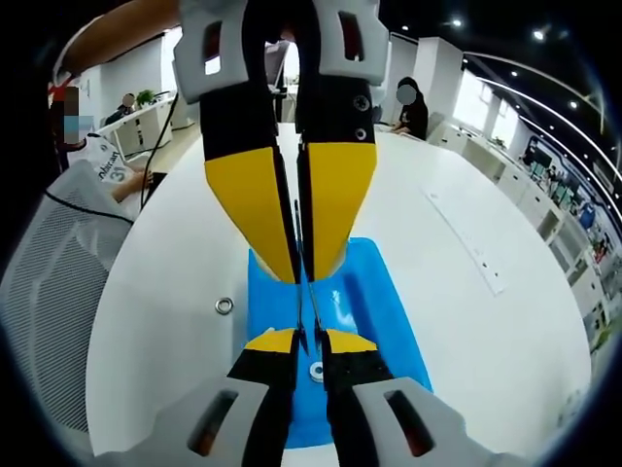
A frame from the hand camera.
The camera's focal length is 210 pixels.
**Question:** what depth is pixel (395,138) at
(Unit: centimeters)
**Answer:** 73.2 centimetres

**Question:** Can you tell how far pixel (278,85) is from the camera (centimeters)?
**Answer:** 68.9 centimetres

**Question:** How far off is pixel (275,89) from pixel (413,158) (centimeters)?
**Answer:** 59.5 centimetres

**Question:** Estimate the camera's range to pixel (419,201). (Unit: centimeters)
**Answer:** 37.8 centimetres

**Question:** If I'm looking through this camera, how far away is pixel (413,158) (centimeters)?
**Answer:** 58.3 centimetres

**Question:** Is pixel (275,89) further away from the camera than pixel (482,276)? Yes or no?
**Answer:** Yes

**Question:** From the camera, how far is pixel (174,240) (centimeters)?
**Answer:** 23.8 centimetres

